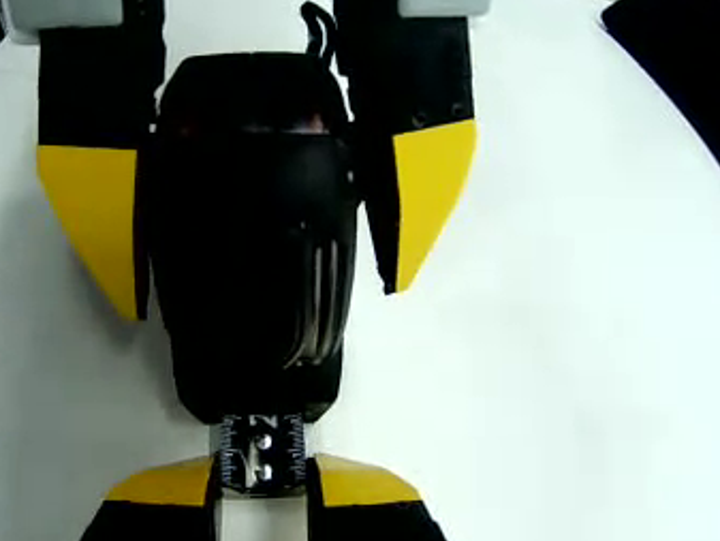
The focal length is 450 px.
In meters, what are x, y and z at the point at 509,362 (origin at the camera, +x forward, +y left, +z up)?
(0.159, -0.056, -0.033)

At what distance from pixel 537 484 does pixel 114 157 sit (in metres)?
0.16

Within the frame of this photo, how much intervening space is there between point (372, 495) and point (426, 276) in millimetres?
98

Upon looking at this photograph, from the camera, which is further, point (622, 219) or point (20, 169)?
point (622, 219)

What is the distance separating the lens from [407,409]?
14.3 centimetres

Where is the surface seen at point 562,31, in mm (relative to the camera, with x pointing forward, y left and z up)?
(348, -200, 210)

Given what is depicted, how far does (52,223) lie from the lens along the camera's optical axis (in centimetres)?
15.4

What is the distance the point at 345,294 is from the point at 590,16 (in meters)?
0.49

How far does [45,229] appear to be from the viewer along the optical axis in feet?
0.50

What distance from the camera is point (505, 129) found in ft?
0.77

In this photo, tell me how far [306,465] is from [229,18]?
277mm

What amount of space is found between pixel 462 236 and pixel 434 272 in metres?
0.02

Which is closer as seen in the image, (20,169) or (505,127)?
(20,169)

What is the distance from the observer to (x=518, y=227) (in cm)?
19.6

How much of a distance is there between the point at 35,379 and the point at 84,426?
2.6 cm

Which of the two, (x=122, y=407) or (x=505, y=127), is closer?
(x=122, y=407)

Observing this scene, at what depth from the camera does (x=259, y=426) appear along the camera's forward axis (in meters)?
0.12

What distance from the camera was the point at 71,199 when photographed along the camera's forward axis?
0.252 ft

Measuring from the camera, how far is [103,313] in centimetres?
13.9

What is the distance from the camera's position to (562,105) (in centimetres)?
26.5

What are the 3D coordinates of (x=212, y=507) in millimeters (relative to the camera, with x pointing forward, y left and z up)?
(81, 27, -49)

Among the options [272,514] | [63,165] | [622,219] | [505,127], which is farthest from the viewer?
[505,127]

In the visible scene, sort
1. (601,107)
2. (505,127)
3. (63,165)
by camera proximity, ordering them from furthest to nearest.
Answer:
(601,107)
(505,127)
(63,165)
